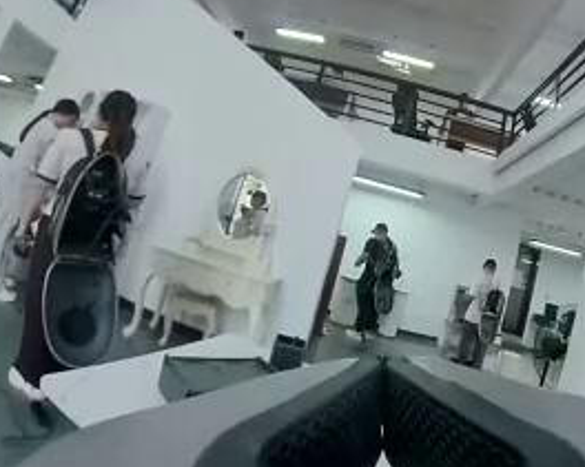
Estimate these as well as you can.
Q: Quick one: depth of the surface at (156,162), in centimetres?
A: It's roughly 315.3 cm from the lens.
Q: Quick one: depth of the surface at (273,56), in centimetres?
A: It's roughly 503.9 cm from the lens.
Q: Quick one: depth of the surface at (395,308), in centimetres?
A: It's roughly 493.4 cm from the lens.
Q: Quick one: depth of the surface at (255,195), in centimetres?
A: It's roughly 294.6 cm from the lens.
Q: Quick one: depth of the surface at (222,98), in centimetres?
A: It's roughly 307.5 cm from the lens.
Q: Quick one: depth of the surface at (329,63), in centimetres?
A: It's roughly 457.5 cm from the lens.
